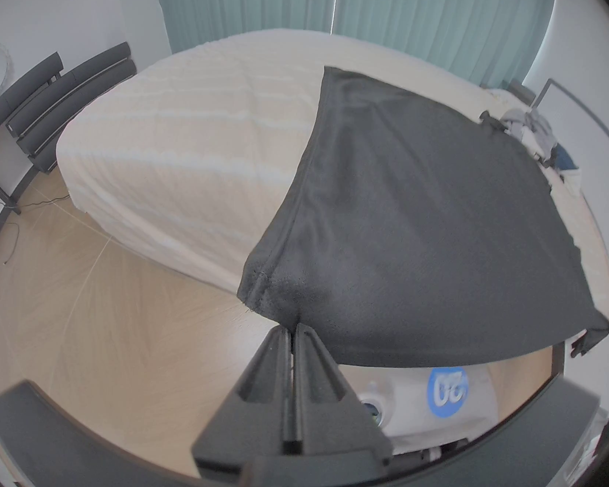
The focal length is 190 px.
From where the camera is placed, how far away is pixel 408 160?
0.187 metres

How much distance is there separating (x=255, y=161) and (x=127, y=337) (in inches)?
25.63

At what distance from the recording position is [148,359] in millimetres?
395

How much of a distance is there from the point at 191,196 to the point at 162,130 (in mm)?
106

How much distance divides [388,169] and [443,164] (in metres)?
0.085

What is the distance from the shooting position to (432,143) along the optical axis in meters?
0.208

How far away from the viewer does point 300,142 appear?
179mm

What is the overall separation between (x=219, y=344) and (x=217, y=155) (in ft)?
1.574

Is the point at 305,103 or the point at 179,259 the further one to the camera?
the point at 179,259

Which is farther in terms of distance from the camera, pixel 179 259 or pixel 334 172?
pixel 179 259

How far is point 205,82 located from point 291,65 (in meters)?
0.187

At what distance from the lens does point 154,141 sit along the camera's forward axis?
0.165m

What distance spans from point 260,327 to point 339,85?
0.565 meters

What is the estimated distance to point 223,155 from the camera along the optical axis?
165 mm

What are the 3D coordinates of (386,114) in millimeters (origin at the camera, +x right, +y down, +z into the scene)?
(115, -174, 218)

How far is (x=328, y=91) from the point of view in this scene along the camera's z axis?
0.750ft

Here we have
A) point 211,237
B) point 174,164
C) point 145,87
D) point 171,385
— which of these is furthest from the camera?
point 171,385

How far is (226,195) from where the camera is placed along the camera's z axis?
16.7 cm

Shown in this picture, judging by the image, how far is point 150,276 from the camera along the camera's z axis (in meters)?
0.497

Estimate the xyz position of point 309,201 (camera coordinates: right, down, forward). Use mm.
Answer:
(4, -34, 152)

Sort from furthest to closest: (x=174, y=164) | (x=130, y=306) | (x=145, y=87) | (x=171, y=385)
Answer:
(x=130, y=306)
(x=171, y=385)
(x=145, y=87)
(x=174, y=164)

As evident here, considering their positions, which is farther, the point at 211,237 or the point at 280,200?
the point at 211,237

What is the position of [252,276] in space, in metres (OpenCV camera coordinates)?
(-0.033, 0.021, 0.117)
